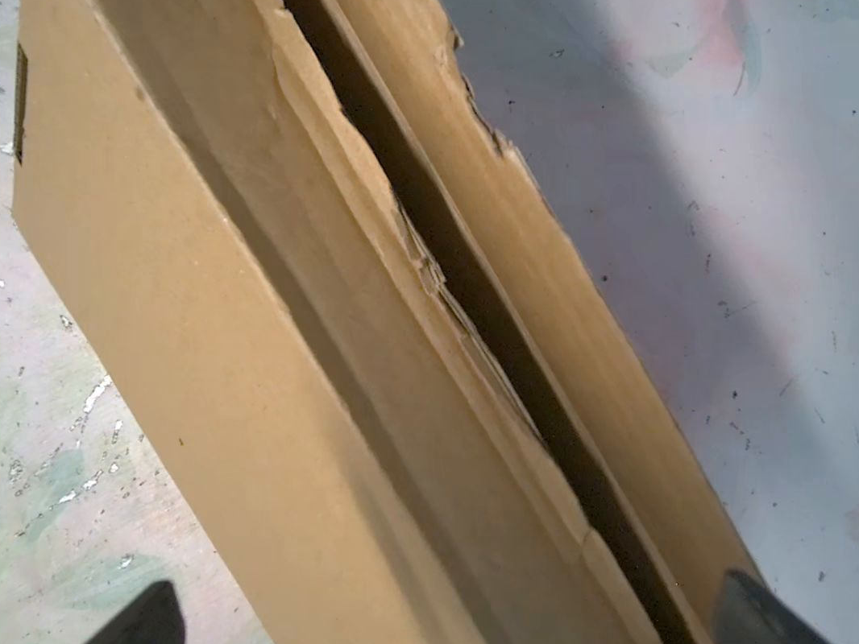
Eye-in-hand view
Find the left/right offset of the box at pixel <342, 317> relative to the tips of the gripper. [millimeters] Number only. Count right as positive.

-22

How much do I need to move up or down, in my own frame, to center the gripper on the box at pixel <342, 317> in millimeters? Number only. Count up as positive.

23

What's the along-axis gap between the gripper tips and the box at pixel <342, 317> in millimeters? Number only.

55

